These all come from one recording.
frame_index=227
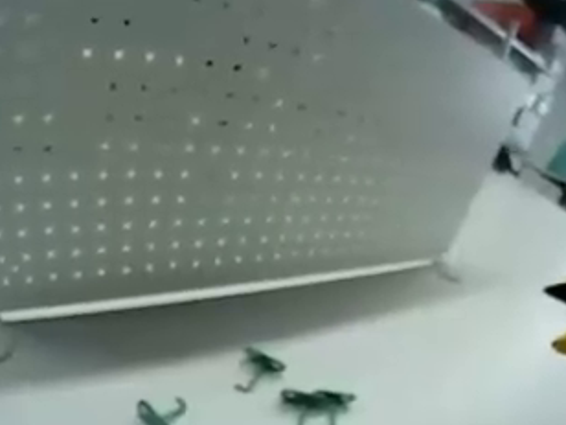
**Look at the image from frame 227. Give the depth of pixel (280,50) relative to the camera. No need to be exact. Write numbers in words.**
thirty-three centimetres

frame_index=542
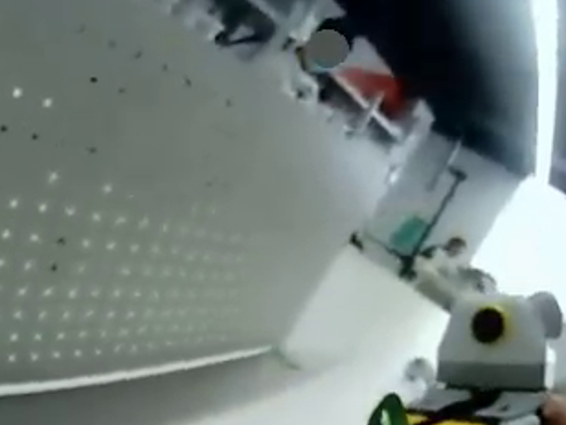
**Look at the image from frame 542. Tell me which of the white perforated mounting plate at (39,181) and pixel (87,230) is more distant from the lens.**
pixel (87,230)

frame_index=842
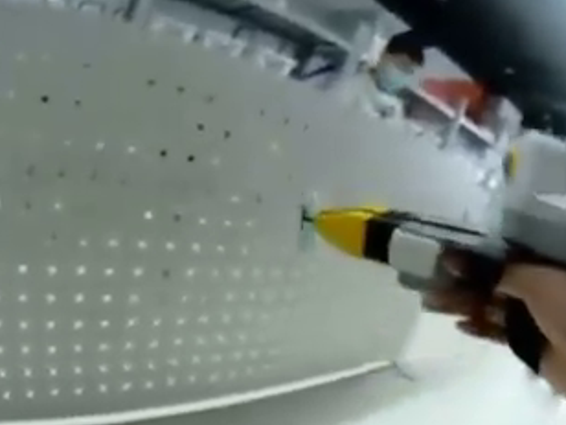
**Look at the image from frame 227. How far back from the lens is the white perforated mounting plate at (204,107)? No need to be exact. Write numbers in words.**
thirty-three centimetres

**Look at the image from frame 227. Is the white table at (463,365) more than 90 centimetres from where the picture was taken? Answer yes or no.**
no

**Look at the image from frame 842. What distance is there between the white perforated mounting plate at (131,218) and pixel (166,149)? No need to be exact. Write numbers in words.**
six centimetres

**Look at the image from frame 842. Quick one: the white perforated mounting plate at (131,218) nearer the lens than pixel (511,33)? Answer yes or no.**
yes

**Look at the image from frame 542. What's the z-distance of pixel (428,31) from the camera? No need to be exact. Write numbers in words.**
three hundred fifty-nine centimetres

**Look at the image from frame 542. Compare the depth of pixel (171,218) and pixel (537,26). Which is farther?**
pixel (537,26)

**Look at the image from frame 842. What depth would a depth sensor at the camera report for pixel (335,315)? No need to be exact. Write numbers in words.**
fifty centimetres

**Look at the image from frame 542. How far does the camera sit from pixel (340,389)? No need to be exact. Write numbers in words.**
sixty-five centimetres

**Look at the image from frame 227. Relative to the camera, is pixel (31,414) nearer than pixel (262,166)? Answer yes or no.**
yes

